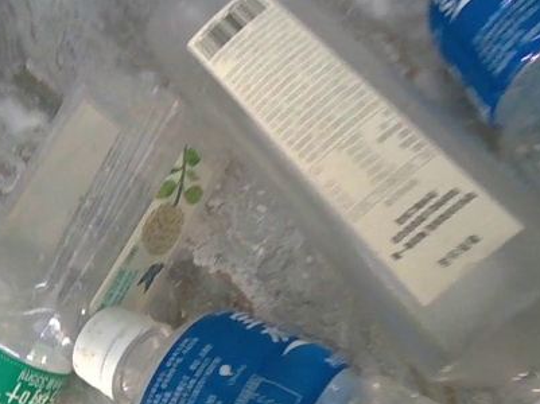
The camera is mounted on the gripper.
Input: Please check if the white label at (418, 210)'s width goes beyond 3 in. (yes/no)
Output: no
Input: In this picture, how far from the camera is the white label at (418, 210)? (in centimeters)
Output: Close to 14.5 cm.
